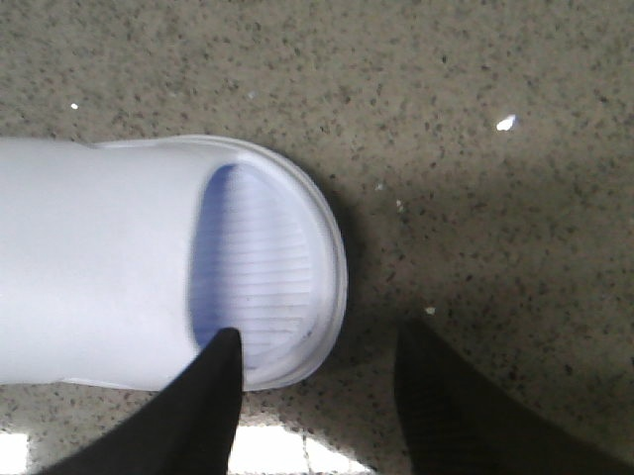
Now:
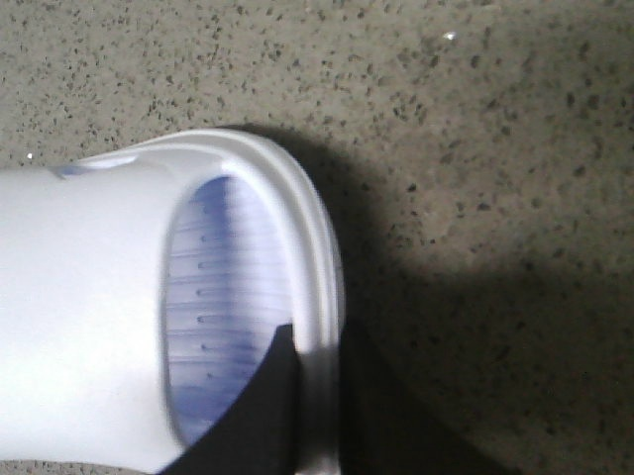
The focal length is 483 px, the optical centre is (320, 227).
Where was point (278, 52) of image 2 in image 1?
[234, 84]
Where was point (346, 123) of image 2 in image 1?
[285, 133]
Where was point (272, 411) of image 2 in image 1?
on the gripper
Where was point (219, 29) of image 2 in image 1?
[184, 63]
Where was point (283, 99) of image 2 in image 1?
[237, 115]
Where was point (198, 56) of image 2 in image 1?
[164, 81]
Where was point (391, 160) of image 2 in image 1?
[318, 157]
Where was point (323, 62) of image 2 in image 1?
[269, 93]
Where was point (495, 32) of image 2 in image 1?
[383, 84]
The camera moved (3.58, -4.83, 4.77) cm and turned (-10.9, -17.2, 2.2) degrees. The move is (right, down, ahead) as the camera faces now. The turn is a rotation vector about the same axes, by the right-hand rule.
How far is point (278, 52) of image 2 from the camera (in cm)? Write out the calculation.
In image 1: (234, 84)
Lens distortion: small
Without the rotation = (234, 84) rotated by (10.9, 17.2, -2.2) degrees = (372, -21)
Parallax in x = 372 - 278 = 94 px
Pixels from centre = 372 - 320 = 52 px
Depth = (focal length * move right - pixels from centre * move ahead) / parallax = (483 * 3.58 - 52 * 4.77) / 94 = (1729.14 - 248.04) / 94 = 1481.1 / 94 = 15.8 cm
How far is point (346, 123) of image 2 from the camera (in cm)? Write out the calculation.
In image 1: (285, 133)
Lens distortion: small
Without the rotation = (285, 133) rotated by (10.9, 17.2, -2.2) degrees = (429, 27)
Parallax in y = 27 - 123 = -96 px
Pixels from centre = 27 - 227 = -200 px
Depth = (focal length * move down - pixels from centre * move ahead) / parallax = (483 * (-4.83) - (-200) * 4.77) / (-96) = (-2332.89 - (-954)) / (-96) = -1378.89 / (-96) = 14.4 cm
